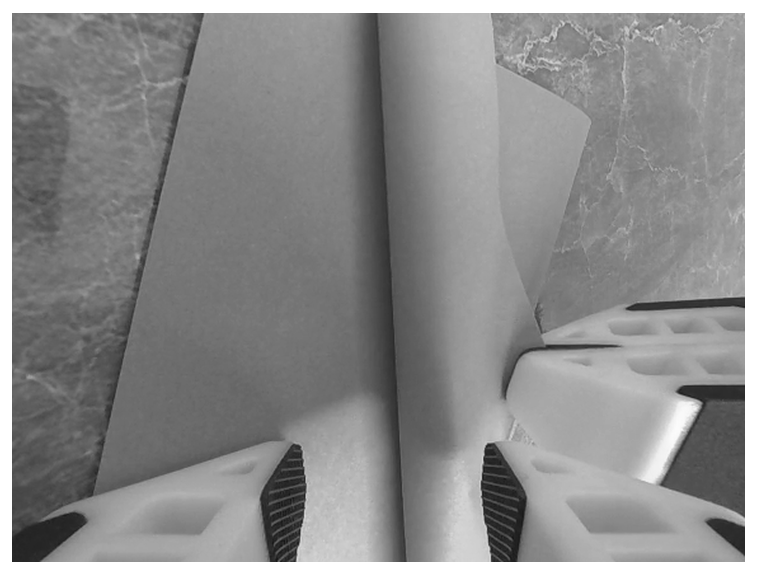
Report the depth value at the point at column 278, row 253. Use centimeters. 8.5
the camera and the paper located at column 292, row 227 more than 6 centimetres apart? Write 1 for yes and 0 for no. 1
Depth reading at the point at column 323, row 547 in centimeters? 10.4
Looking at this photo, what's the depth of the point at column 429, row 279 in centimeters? 9.5
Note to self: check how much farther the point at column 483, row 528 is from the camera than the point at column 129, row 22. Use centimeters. 5.2
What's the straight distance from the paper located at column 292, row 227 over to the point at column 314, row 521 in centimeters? 6.0
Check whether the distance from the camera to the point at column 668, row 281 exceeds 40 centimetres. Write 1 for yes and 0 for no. 0
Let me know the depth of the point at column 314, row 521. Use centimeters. 10.2
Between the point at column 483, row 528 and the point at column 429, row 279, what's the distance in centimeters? 6.4
